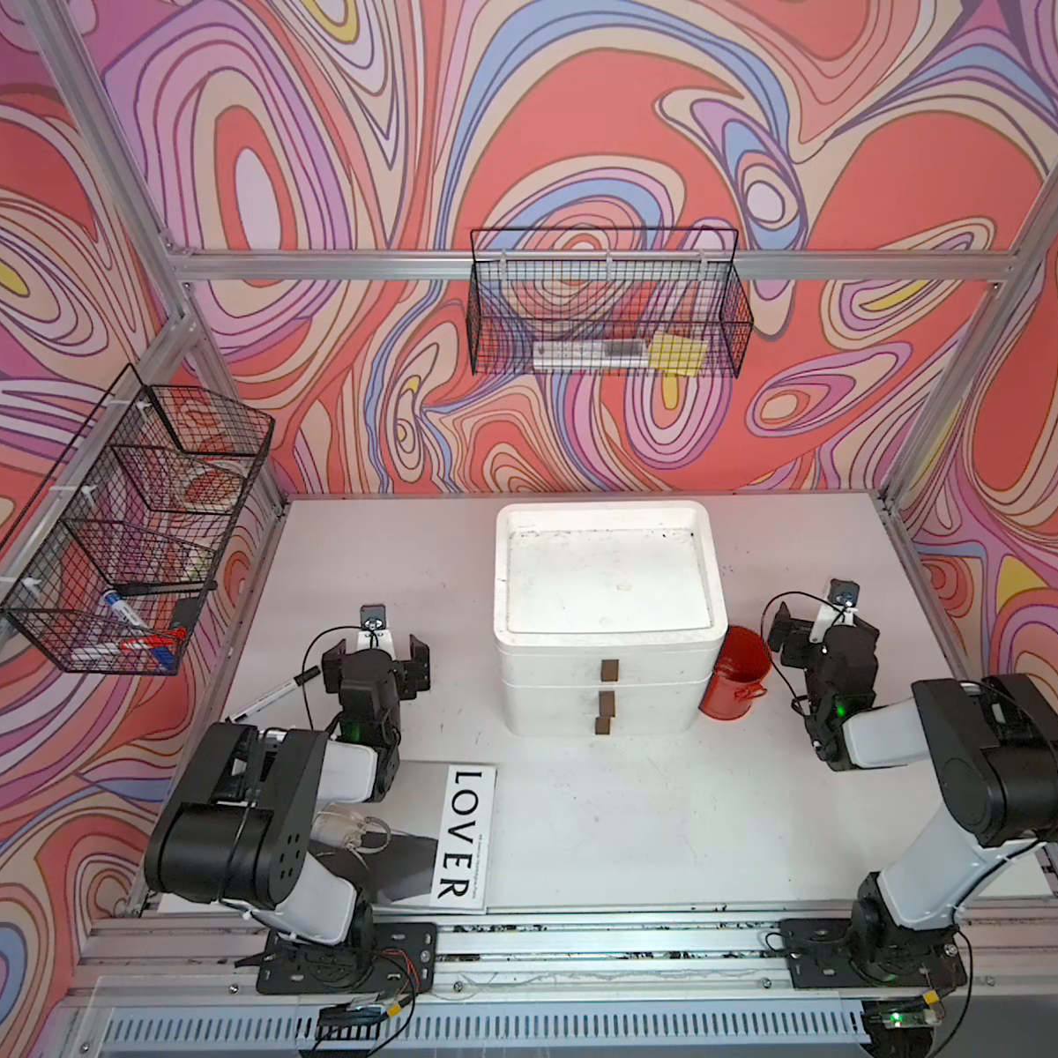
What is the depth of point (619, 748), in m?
0.922
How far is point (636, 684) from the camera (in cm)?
80.0
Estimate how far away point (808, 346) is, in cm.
103.9
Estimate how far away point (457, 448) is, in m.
1.186
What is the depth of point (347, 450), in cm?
118.3
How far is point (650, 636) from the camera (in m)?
0.744
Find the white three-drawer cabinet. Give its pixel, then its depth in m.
(609, 617), 0.769 m
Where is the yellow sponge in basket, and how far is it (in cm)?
(674, 353), 92.6 cm
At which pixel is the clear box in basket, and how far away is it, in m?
(596, 353), 0.828 m
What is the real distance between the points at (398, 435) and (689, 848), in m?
0.820
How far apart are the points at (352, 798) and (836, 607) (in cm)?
60.0
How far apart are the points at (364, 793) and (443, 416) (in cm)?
67.7
